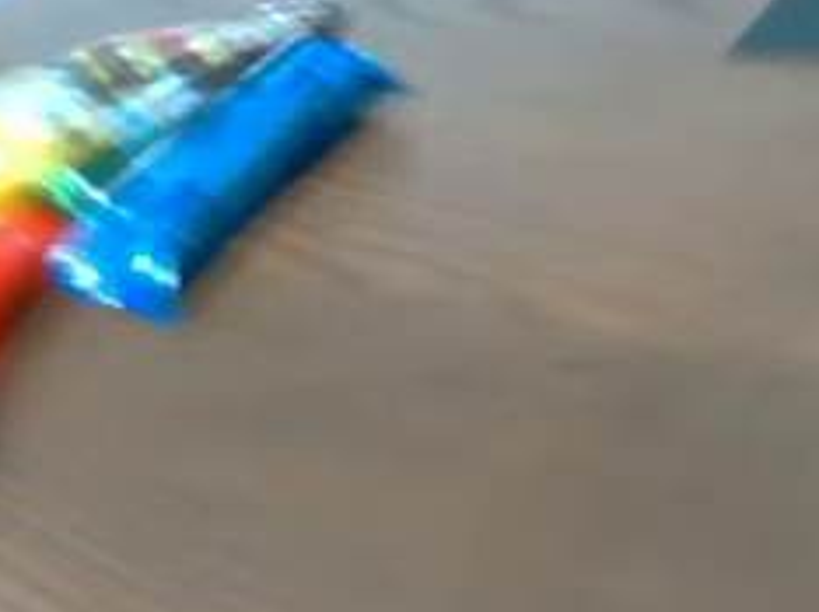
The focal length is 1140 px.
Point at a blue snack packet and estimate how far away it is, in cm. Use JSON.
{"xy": [134, 253], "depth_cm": 46.8}
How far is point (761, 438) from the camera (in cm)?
33.1
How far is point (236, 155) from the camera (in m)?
0.508
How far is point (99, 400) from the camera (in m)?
0.436
